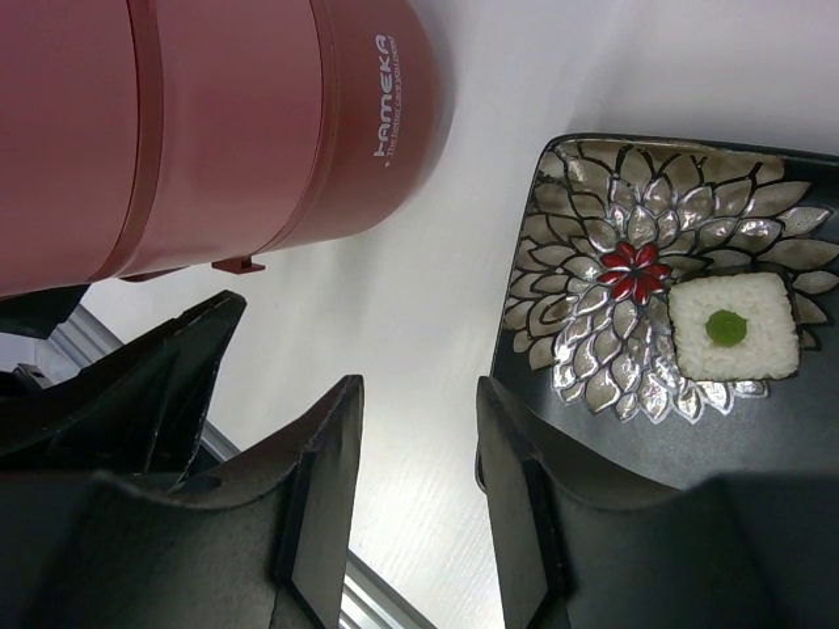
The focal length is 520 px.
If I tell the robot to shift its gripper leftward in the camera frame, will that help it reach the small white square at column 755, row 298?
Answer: no
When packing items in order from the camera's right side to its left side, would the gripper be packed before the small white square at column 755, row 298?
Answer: no
